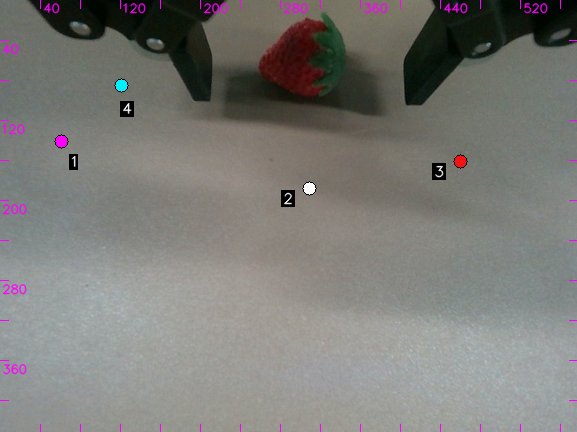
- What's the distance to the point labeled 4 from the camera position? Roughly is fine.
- Approx. 16cm.
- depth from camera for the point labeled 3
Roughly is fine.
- Approx. 15cm.
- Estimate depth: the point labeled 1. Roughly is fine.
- Approx. 15cm.
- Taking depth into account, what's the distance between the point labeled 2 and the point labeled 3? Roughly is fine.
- Approx. 7cm.
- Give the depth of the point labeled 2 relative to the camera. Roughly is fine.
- Approx. 15cm.
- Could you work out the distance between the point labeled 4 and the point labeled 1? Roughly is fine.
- Approx. 4cm.
